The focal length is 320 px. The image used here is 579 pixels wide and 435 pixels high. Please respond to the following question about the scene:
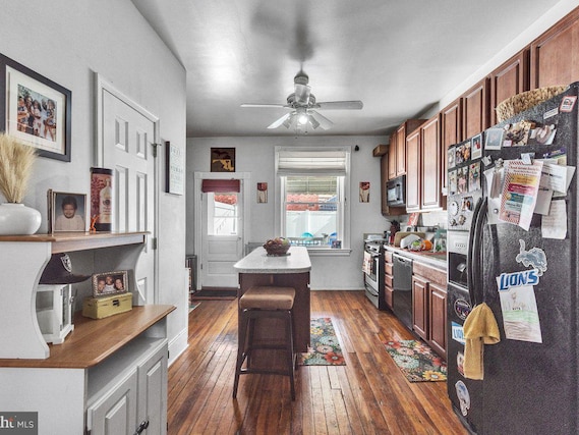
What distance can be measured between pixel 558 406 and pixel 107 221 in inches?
85.0

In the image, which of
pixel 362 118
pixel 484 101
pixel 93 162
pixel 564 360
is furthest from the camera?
pixel 362 118

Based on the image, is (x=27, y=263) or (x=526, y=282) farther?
(x=526, y=282)

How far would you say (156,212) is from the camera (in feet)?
8.40

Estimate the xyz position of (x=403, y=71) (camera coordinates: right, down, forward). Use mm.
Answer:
(1125, -1434, 3134)

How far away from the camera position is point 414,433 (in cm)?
191

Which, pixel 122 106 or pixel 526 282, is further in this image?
pixel 122 106

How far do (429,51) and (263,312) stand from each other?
2564mm

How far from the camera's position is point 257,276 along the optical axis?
277cm

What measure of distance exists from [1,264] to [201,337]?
275 centimetres

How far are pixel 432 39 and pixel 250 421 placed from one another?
3.09 meters

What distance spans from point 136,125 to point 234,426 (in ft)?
6.83

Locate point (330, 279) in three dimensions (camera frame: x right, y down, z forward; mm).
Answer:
(721, 1096, 5629)

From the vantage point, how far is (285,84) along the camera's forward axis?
3.41 meters

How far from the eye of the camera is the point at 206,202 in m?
5.74

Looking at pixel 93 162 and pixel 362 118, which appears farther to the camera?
pixel 362 118

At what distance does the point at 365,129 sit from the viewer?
5.26 meters

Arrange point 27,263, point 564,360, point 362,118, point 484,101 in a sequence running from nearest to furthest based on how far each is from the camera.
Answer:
point 27,263, point 564,360, point 484,101, point 362,118

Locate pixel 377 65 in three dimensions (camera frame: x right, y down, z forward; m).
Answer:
(0.82, -1.43, 2.99)

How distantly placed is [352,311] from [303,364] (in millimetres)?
1762

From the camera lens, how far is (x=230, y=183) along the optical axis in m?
5.70

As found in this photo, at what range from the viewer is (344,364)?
2.81 meters

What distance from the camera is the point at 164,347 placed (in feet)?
5.05
